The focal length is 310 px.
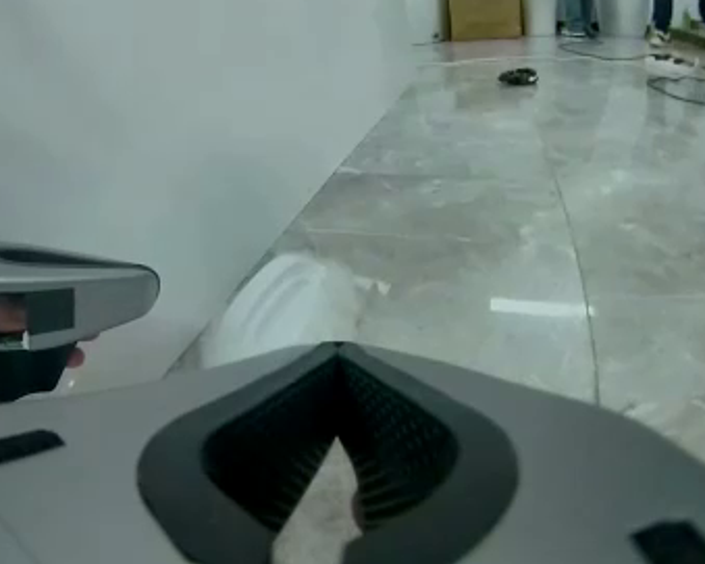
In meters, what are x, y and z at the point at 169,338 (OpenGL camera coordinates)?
(-0.184, -0.065, -0.302)

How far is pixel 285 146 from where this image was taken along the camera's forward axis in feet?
1.37

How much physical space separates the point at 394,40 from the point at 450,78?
34.4cm

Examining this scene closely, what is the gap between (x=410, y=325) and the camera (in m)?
0.31

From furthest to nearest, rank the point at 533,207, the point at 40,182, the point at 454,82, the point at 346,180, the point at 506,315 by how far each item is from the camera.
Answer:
1. the point at 454,82
2. the point at 346,180
3. the point at 533,207
4. the point at 506,315
5. the point at 40,182

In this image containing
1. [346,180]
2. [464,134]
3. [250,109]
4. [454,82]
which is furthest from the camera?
[454,82]

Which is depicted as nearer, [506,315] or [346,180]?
[506,315]

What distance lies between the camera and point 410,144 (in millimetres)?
606

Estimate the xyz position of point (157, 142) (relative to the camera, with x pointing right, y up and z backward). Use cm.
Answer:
(-18.2, 12.0, -23.9)

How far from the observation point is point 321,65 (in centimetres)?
45.3

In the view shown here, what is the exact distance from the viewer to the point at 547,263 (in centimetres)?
32.7

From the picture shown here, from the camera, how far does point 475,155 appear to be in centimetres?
53.0

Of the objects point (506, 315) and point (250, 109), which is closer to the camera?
point (506, 315)

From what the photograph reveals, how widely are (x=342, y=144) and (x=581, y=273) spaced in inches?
18.33

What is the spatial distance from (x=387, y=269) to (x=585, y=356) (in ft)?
0.71

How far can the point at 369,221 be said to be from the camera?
1.439 feet

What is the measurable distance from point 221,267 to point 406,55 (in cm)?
101.3

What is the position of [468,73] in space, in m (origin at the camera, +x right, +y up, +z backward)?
(0.481, 0.795, -1.025)

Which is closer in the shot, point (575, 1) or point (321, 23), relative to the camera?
point (321, 23)

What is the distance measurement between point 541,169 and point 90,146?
1.968 ft

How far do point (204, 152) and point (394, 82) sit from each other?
758 millimetres

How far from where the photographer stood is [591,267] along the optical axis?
0.31m

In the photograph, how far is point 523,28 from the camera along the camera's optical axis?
1.84 meters
